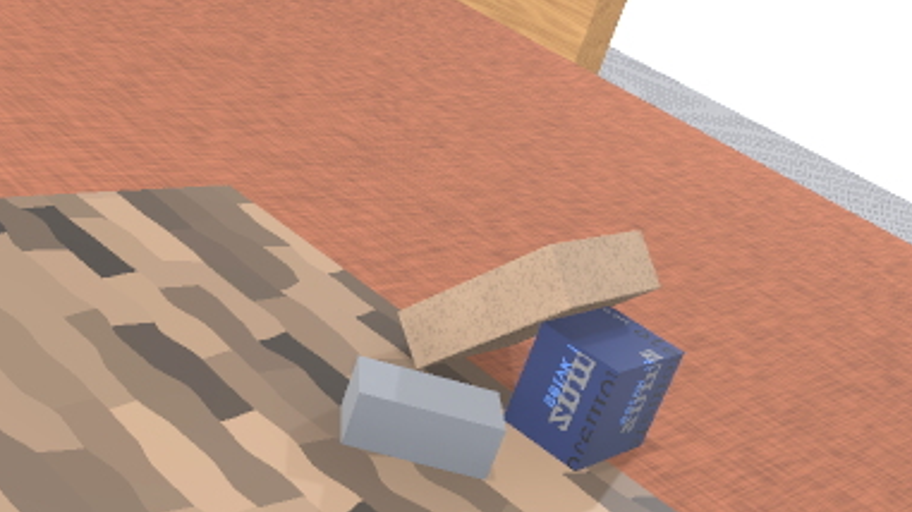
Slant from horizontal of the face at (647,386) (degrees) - 90 deg
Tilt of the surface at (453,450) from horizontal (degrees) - 90 deg
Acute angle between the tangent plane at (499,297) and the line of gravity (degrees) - 0 deg
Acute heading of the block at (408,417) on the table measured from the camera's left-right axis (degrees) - 4 deg
